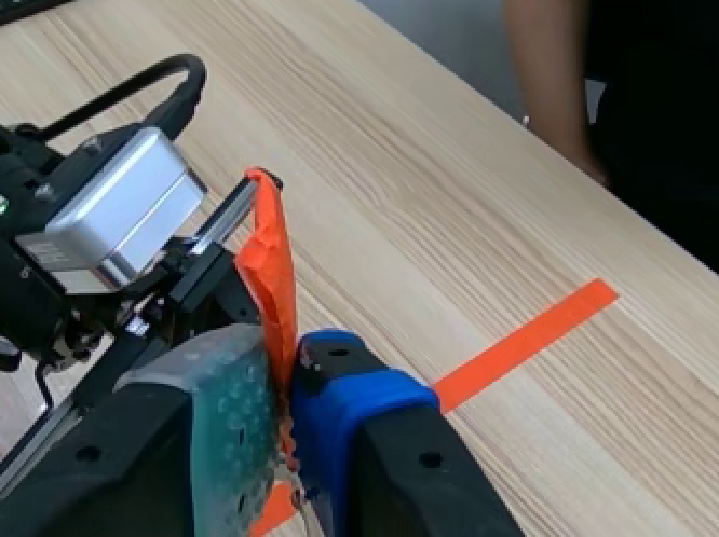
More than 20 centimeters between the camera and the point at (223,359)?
no
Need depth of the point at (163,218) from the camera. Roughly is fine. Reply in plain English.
The point at (163,218) is at a depth of 24 centimeters.
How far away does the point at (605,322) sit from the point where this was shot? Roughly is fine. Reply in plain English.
The point at (605,322) sits 53 centimeters from the camera.
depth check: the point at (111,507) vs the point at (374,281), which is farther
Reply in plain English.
In terms of distance to the camera, between the point at (111,507) and the point at (374,281) the larger belongs to the point at (374,281).
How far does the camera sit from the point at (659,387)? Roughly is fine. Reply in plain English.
The point at (659,387) lies at roughly 50 centimeters from the camera.
